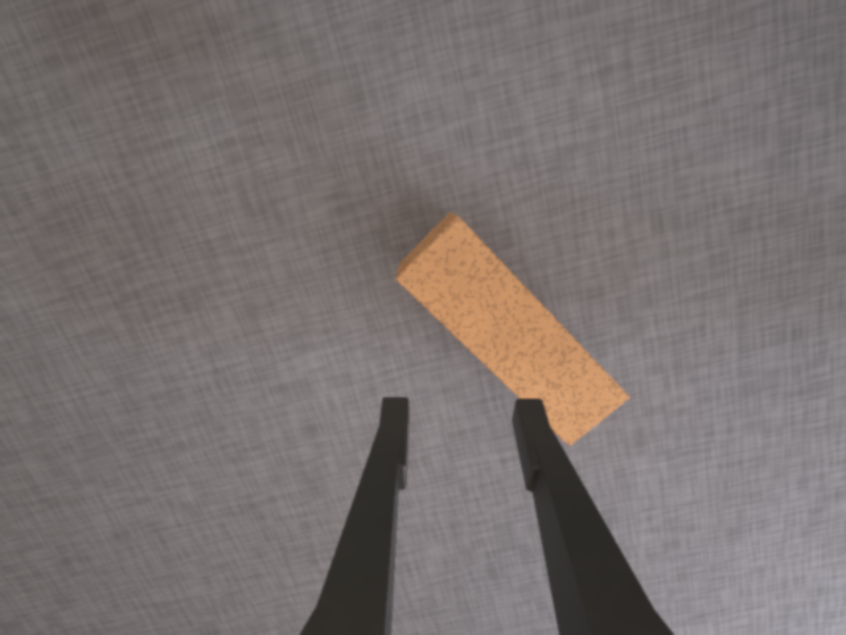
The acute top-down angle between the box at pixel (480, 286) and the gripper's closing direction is 44°.
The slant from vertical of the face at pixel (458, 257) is 90°.
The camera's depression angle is 74°.
